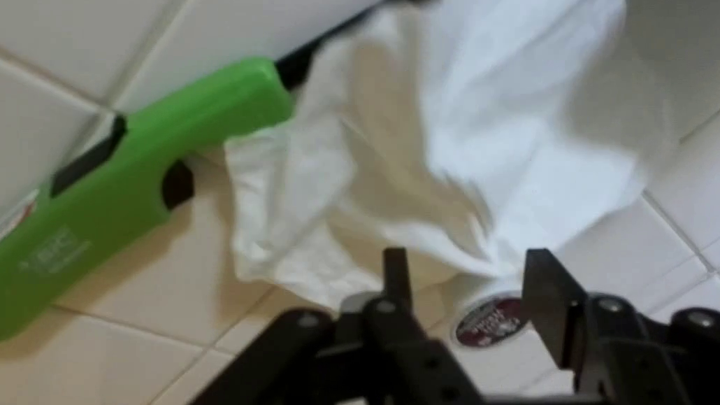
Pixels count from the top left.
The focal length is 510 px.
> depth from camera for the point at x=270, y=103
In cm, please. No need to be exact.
18 cm.
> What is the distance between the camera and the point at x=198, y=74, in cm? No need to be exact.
18 cm.
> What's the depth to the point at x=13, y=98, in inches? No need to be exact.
7 in.
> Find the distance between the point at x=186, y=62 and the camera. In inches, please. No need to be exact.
7 in.
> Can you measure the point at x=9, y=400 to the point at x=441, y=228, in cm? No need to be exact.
26 cm.
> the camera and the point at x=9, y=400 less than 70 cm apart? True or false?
True.
